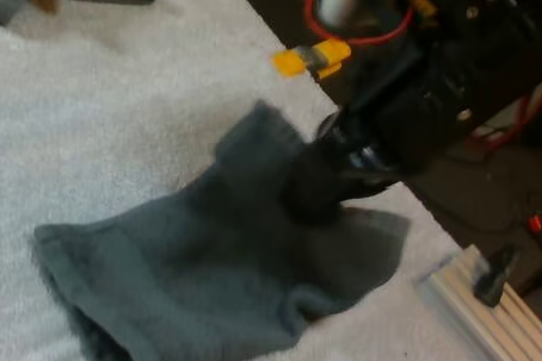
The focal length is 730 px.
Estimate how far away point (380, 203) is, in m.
0.641
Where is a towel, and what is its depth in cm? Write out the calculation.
Position in the image: (203, 280)
Edges: (188, 186), (280, 348)
Size in the image = √((280 − 188)² + (348 − 186)²) = 186 px
Physical size ≈ 13.3 cm
Distance from the camera = focal length × physical size / size in the image = 730 × 13.3 / 186 = 52.2 cm
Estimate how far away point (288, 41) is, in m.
0.709
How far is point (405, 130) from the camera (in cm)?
39.7
